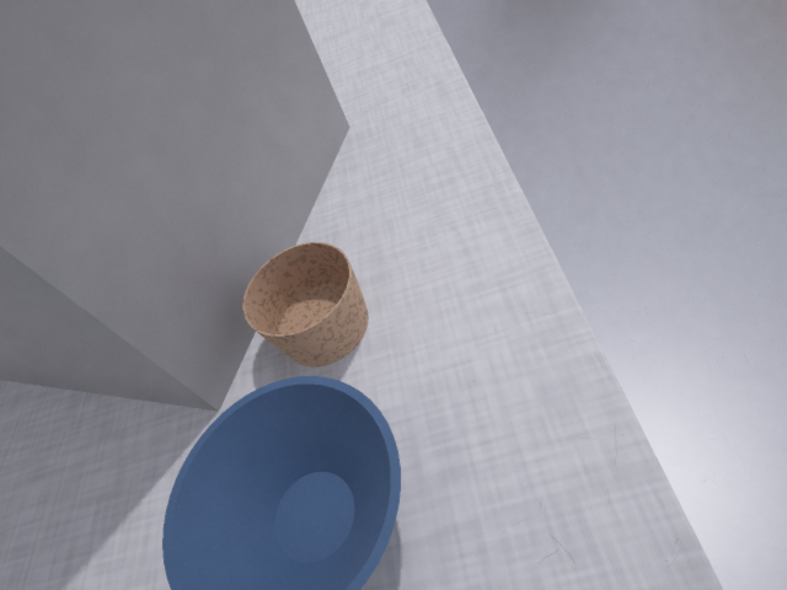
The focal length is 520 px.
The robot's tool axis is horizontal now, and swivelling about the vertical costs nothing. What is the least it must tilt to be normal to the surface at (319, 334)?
5°
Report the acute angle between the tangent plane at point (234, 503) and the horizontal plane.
50°
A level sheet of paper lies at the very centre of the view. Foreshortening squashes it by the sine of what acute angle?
49°
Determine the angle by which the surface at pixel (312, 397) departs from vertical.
36°
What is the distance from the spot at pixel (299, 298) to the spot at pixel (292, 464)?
11 centimetres
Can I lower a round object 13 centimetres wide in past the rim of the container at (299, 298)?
No
